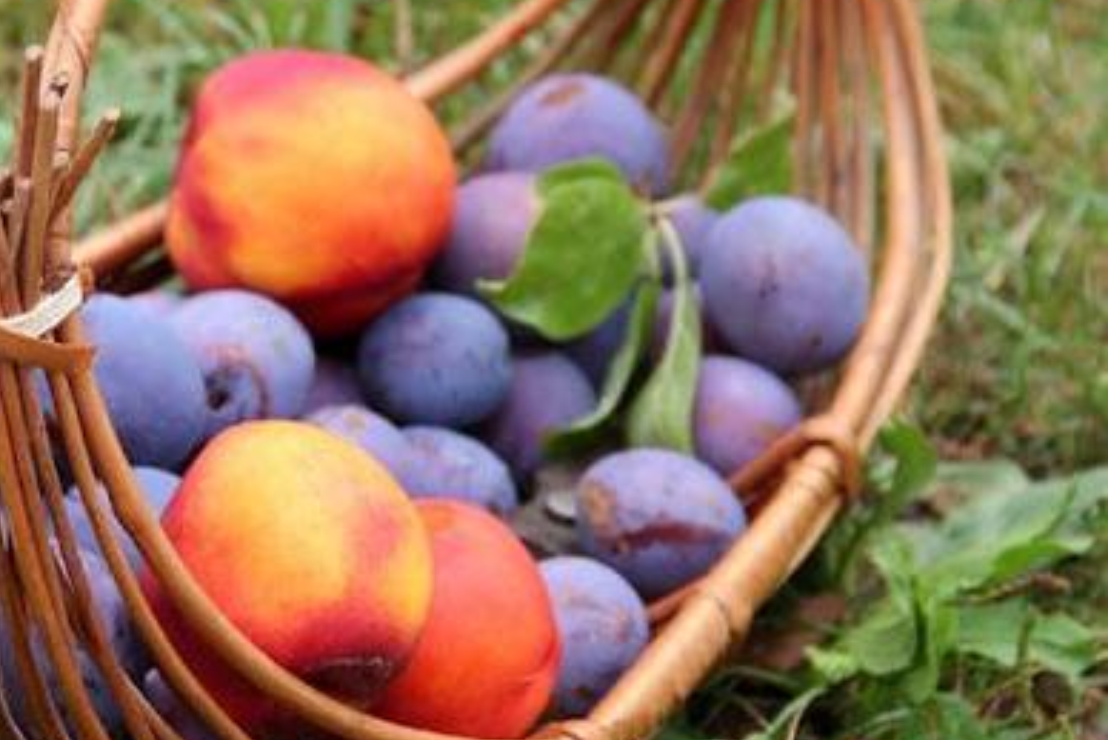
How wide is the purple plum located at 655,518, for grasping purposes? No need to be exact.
0.04 m
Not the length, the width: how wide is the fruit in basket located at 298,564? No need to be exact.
0.07 m
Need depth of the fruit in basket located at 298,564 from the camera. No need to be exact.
0.85 m
